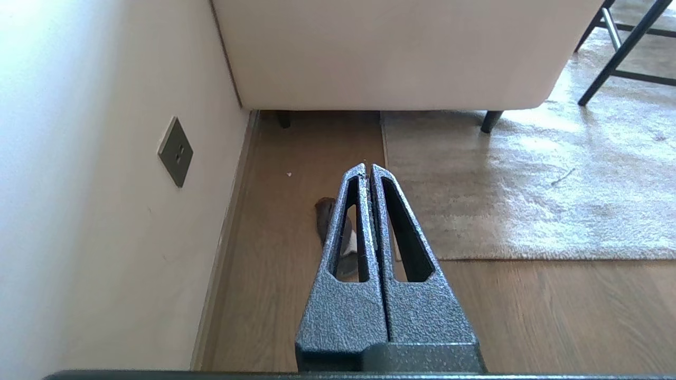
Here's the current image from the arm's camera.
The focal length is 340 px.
From the camera's viewpoint, the closer of the spot at pixel (120,240) and the spot at pixel (179,326) is the spot at pixel (120,240).
Relative to the camera, the spot at pixel (340,142) is deeper than the spot at pixel (282,355) by 14.1 in.
The distance from the camera to the spot at pixel (594,32) is 57.2 in.
